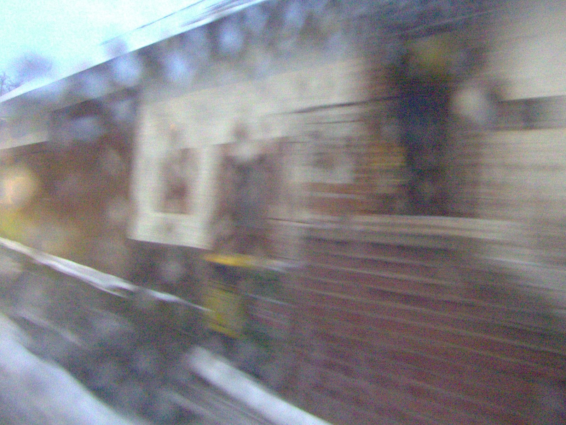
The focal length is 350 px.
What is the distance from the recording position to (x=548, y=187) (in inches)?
108

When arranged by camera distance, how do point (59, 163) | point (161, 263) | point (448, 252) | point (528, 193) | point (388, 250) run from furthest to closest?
point (59, 163), point (161, 263), point (528, 193), point (388, 250), point (448, 252)

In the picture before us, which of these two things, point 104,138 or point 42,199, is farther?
point 42,199

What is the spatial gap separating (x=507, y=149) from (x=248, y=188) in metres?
3.19

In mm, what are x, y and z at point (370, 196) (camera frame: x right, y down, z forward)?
(902, -157, 3567)

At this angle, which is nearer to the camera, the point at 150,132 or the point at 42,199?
the point at 150,132

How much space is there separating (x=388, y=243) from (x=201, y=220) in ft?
11.3

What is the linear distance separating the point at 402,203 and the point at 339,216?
186 centimetres

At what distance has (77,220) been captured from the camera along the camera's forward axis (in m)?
7.20

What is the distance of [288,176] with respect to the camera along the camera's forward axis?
423cm

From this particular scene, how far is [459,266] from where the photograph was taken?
195 centimetres

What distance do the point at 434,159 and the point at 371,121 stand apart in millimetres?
2005

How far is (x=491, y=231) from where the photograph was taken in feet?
9.63

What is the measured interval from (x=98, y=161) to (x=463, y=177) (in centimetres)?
644

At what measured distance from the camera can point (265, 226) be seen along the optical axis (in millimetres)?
4379

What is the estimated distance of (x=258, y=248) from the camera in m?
4.65

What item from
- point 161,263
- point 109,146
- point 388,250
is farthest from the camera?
point 109,146

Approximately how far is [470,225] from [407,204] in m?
1.17

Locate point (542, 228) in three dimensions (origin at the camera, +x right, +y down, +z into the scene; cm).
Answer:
(211, 13, 272)

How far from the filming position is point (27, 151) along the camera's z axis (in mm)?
8809

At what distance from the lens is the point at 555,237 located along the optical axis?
2.67m

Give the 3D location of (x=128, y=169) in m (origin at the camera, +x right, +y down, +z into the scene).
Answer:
(-2.71, -0.72, 6.32)
